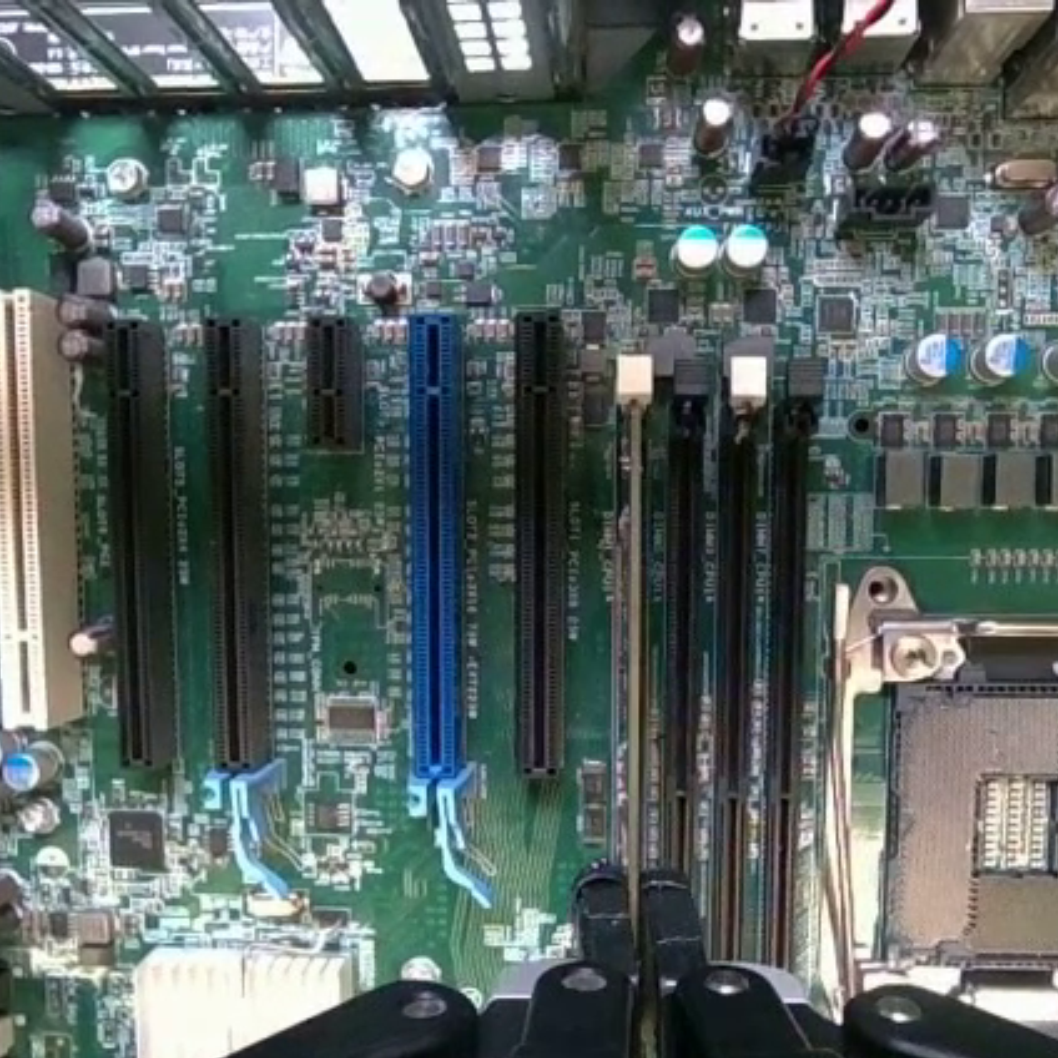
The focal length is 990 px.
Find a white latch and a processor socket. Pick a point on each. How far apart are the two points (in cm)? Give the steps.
White latch: at (637, 383), depth ≈ 17.8 cm
Processor socket: at (1026, 809), depth ≈ 19.6 cm
Gap across the image ≈ 11.4 cm
Depth gap = 19.6 - 17.8 = 1.8 cm
Straight-line distance = sqrt(gap across the image^2 + depth gap^2) = sqrt(11.4^2 + 1.8^2) = 11.5 cm
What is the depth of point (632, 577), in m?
0.187
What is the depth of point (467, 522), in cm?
19.9
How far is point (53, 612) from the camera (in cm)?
19.5
